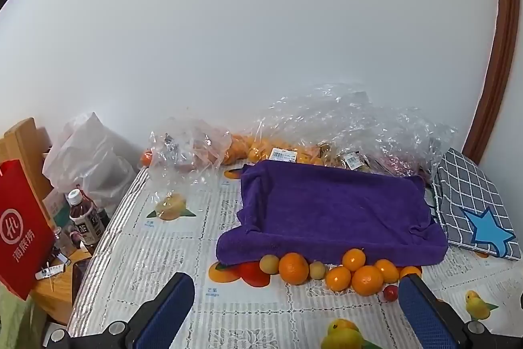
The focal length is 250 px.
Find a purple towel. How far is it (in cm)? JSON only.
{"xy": [313, 211], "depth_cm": 43.6}
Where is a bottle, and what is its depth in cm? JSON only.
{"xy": [86, 207], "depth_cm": 35.9}
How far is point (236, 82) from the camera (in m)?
0.525
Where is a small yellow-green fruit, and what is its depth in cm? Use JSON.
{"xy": [268, 263], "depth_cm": 32.0}
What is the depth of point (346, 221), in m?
0.426
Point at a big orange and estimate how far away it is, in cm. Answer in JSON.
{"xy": [293, 265], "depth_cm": 30.7}
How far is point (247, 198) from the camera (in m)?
0.410
